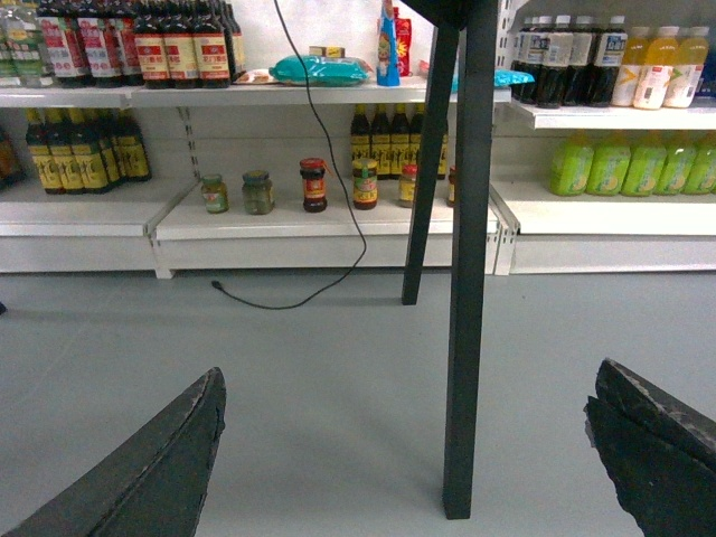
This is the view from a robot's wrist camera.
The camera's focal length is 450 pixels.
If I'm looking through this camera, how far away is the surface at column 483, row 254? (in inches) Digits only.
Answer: 22.3
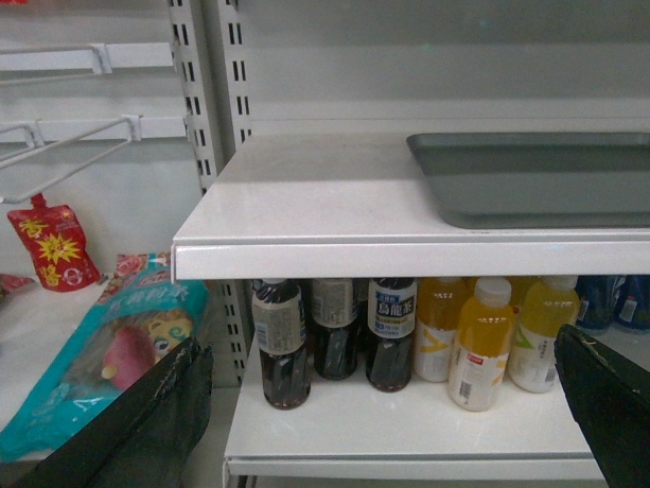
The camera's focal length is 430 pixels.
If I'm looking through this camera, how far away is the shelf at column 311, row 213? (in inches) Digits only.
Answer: 16.4
